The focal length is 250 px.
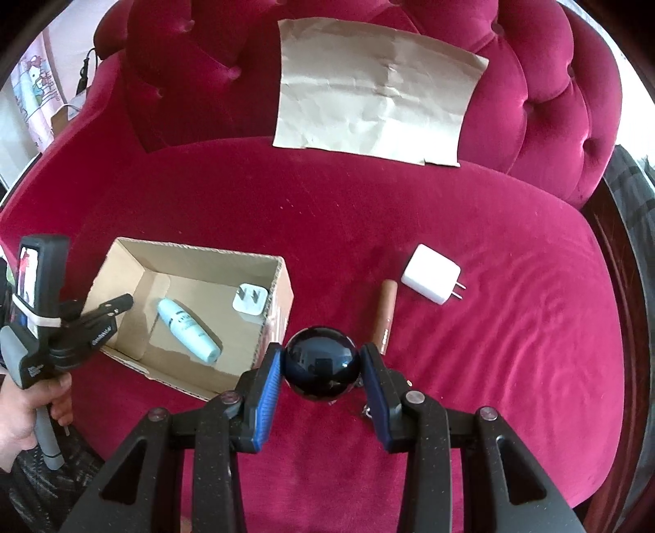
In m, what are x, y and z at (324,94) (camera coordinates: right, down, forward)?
(0.003, -0.300, 0.316)

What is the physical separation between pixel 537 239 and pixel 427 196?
191 mm

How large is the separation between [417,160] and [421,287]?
0.229m

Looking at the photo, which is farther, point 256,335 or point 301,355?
point 256,335

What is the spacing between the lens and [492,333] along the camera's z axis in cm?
22.4

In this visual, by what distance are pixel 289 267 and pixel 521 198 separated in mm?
396

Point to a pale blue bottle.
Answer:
[188,330]

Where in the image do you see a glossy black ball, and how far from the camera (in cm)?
(323, 363), 10.4 cm

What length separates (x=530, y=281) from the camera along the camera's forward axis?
244 millimetres

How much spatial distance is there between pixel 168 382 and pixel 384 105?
445 mm

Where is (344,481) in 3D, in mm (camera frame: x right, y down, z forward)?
(20, 174, 174)

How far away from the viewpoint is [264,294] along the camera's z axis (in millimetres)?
214

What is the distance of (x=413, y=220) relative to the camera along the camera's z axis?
28.8 centimetres

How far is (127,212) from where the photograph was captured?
0.329 metres

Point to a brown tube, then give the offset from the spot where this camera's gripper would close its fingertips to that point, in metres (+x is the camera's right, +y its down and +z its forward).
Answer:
[384, 315], offset (0.057, -0.009, 0.098)

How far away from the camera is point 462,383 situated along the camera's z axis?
206 mm

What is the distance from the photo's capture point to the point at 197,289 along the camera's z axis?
0.254 metres

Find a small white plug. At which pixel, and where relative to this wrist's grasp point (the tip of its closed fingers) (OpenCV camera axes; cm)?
(249, 304), offset (-6.3, -2.0, 8.2)

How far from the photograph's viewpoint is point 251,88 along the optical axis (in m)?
0.326

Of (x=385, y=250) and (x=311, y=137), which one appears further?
(x=311, y=137)

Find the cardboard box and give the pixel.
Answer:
(282,294)

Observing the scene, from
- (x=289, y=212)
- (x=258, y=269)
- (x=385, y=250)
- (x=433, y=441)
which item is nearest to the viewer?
(x=433, y=441)

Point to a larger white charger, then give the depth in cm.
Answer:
(432, 279), 22.7 cm
